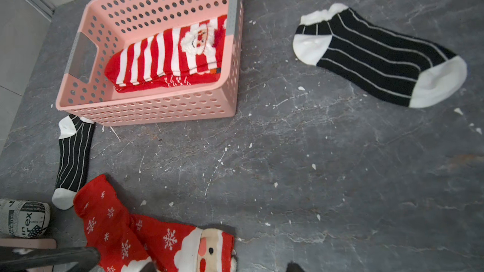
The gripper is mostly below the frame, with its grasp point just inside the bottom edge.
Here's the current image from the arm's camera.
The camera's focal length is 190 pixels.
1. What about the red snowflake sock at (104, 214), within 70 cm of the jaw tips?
yes
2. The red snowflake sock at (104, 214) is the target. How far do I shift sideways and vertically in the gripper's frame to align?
left 19.4 cm, then down 11.9 cm
